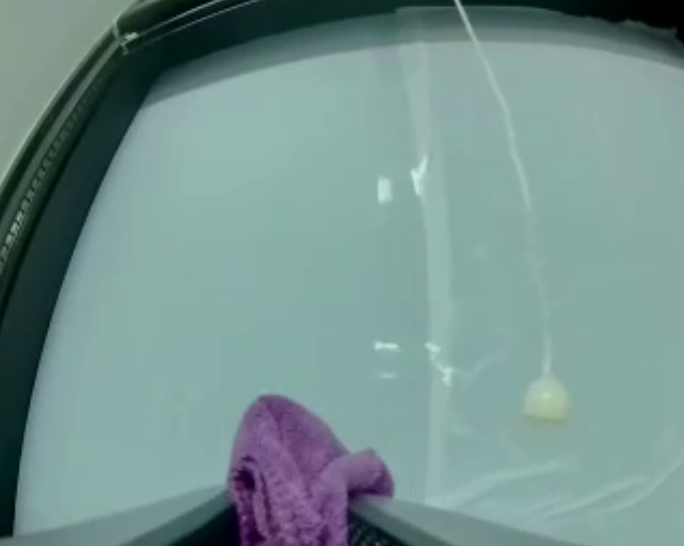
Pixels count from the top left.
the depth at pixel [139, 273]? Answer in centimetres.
Estimated at 28 centimetres.
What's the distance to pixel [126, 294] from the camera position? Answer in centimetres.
27 centimetres or so.
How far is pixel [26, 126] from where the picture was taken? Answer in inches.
13 inches from the camera.
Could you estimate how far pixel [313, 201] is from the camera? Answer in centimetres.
Close to 27 centimetres.
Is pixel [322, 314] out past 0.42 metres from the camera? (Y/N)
N
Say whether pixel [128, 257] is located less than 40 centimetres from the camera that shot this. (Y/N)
Y
